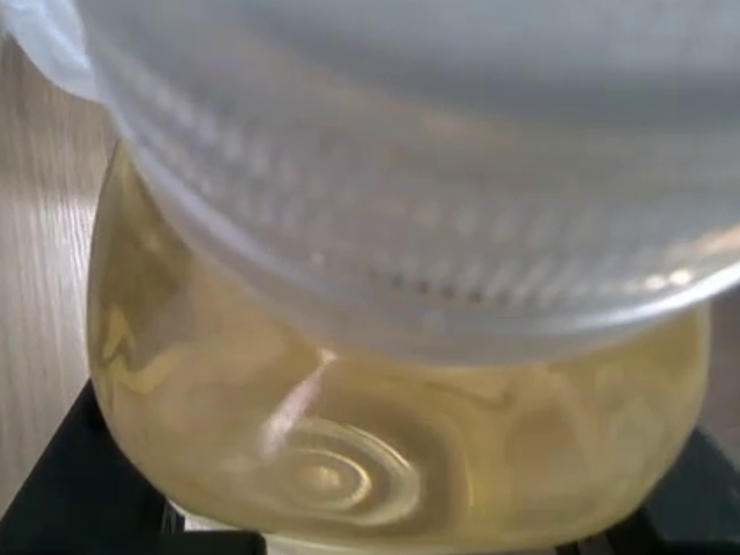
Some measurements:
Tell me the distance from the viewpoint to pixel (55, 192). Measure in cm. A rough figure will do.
35
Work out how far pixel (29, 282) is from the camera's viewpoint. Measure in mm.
319
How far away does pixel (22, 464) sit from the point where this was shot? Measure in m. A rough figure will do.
0.28
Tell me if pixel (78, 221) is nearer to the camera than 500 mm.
yes
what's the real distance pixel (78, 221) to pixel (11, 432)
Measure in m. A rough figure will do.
0.14
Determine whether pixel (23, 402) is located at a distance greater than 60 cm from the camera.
no
